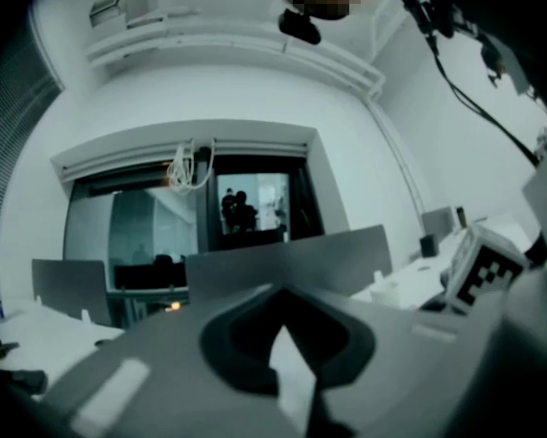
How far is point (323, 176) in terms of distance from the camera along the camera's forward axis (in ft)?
3.002

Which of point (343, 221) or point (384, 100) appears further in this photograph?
point (384, 100)

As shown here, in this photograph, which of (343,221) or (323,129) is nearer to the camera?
(343,221)

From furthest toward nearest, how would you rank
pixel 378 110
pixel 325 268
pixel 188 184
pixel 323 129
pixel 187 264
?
pixel 378 110
pixel 323 129
pixel 188 184
pixel 325 268
pixel 187 264

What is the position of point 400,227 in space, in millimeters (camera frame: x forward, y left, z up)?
(901, -990, -72)

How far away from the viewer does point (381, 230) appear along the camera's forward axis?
1.823ft

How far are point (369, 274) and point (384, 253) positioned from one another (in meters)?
0.129

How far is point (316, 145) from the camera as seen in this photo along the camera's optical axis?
944mm

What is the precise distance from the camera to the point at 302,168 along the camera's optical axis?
110.3cm

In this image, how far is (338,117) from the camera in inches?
42.06

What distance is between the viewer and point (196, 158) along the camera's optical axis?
886 mm

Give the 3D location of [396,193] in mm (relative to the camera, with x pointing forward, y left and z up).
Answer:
(1004, -1069, 215)

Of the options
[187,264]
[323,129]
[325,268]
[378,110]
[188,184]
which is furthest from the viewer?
[378,110]

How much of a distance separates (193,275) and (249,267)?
0.168 m

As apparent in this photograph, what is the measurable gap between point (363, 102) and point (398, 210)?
1604 millimetres

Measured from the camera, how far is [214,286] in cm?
39.1

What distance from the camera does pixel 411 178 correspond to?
1098 millimetres

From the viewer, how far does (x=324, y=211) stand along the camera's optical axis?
0.956 metres

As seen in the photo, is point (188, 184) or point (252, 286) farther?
point (188, 184)

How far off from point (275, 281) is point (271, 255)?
0.268ft

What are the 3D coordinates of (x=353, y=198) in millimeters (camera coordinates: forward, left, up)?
(813, -494, 126)

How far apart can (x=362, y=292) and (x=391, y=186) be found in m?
1.016

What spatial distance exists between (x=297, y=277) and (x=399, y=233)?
982mm
